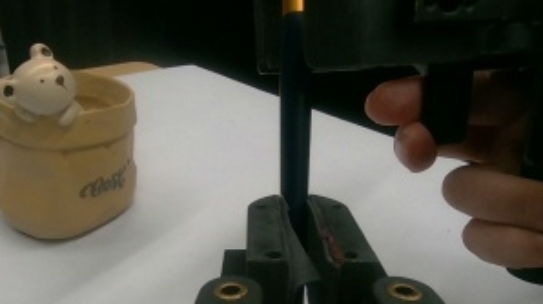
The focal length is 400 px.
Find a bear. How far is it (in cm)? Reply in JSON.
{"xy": [39, 88], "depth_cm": 17.7}
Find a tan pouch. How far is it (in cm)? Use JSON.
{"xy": [62, 172], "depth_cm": 20.8}
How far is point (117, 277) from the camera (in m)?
0.219
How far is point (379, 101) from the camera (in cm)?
15.5
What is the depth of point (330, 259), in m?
0.078
